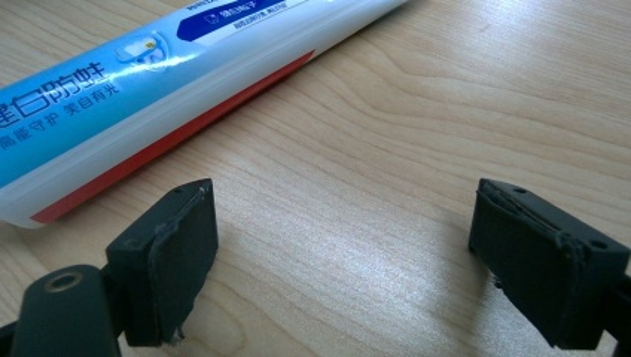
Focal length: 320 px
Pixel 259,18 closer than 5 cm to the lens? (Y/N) N.
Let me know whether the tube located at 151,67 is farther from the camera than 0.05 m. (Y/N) Y.
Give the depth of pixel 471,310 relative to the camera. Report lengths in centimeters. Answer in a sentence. In this image, the depth of pixel 471,310 is roughly 9.4 cm.
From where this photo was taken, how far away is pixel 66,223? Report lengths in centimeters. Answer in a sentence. Looking through the camera, pixel 66,223 is about 10.9 cm away.
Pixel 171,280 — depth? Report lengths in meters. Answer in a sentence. In this image, the depth of pixel 171,280 is roughly 0.063 m.
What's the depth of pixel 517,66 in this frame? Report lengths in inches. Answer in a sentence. Pixel 517,66 has a depth from the camera of 5.5 in.
